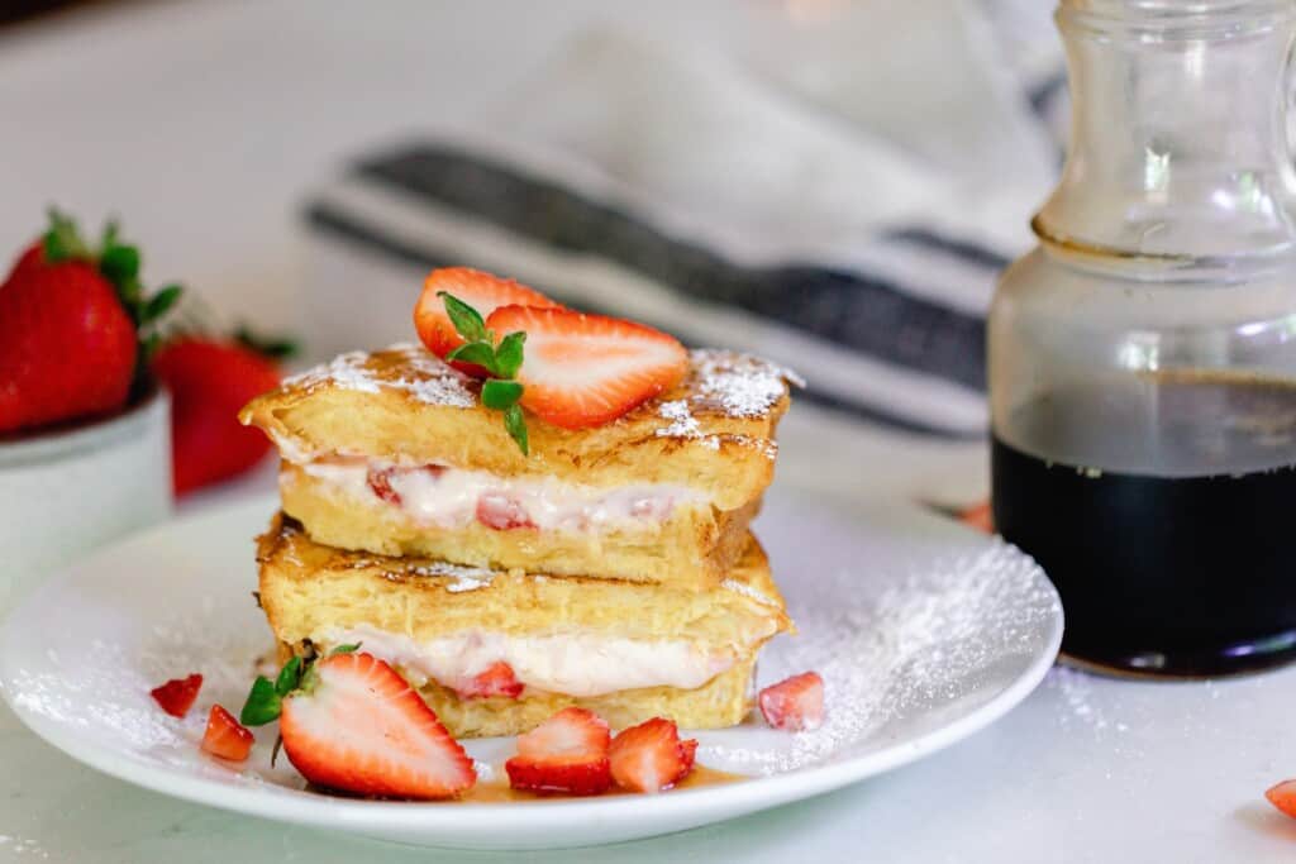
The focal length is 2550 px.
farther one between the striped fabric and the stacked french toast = striped fabric
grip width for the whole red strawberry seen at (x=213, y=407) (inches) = 1.4
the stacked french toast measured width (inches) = 4.0
